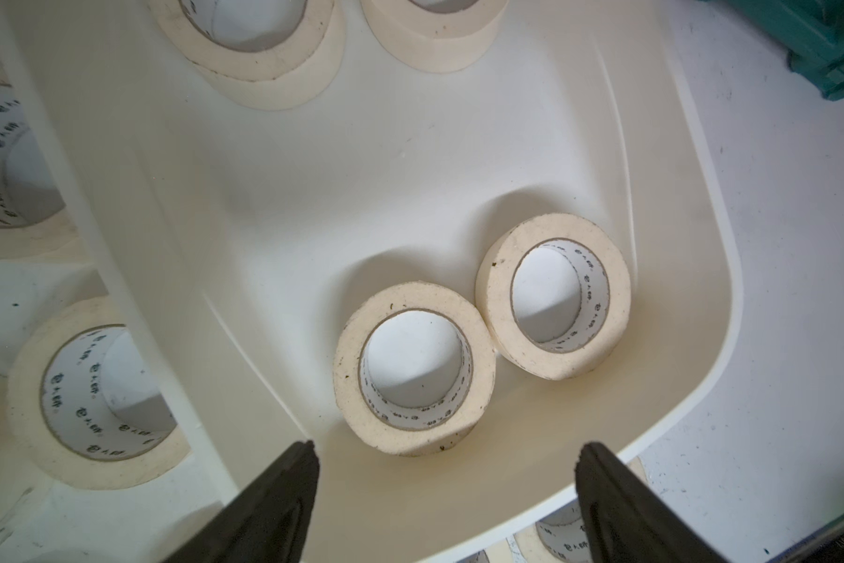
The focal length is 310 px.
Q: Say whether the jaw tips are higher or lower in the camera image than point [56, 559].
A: The jaw tips are higher in the camera image.
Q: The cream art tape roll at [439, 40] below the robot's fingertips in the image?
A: No.
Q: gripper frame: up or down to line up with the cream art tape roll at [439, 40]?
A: Move the gripper up.
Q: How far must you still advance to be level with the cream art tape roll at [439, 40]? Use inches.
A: 8.1 in more.
